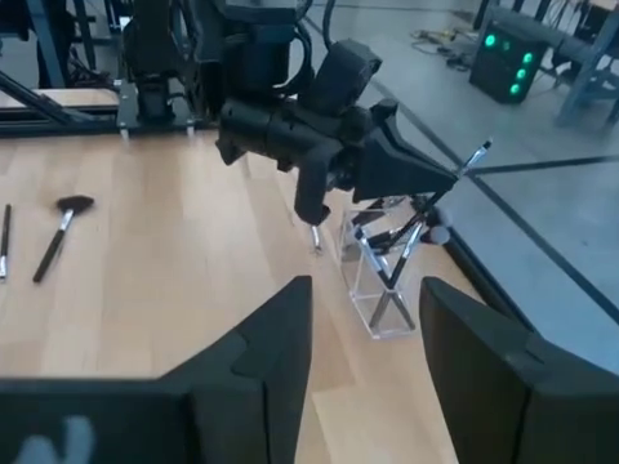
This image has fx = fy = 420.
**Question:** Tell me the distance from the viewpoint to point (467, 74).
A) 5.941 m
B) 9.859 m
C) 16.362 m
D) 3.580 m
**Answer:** D

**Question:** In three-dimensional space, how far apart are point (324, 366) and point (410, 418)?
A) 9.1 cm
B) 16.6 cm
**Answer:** A

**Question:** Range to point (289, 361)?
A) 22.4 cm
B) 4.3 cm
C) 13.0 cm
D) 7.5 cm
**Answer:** D

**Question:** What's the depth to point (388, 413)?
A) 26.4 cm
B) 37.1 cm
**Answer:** B

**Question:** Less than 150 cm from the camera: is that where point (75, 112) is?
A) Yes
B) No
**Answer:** A

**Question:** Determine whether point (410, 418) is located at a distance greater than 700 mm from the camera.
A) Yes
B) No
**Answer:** B

